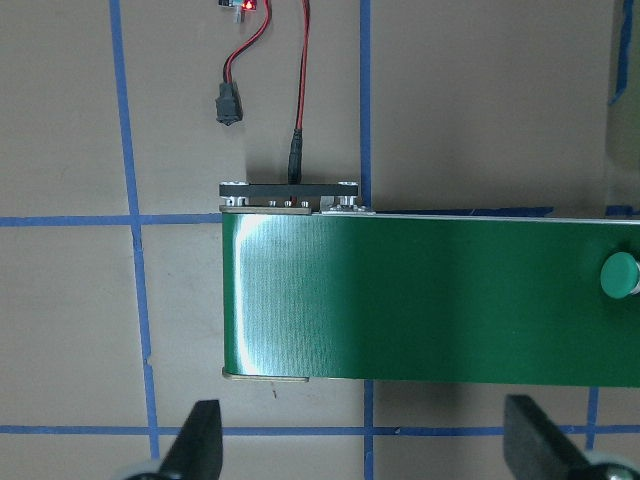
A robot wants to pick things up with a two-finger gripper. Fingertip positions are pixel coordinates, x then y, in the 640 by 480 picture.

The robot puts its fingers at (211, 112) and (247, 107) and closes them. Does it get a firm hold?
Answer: Yes

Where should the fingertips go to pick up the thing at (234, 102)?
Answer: [[207, 105], [251, 102]]

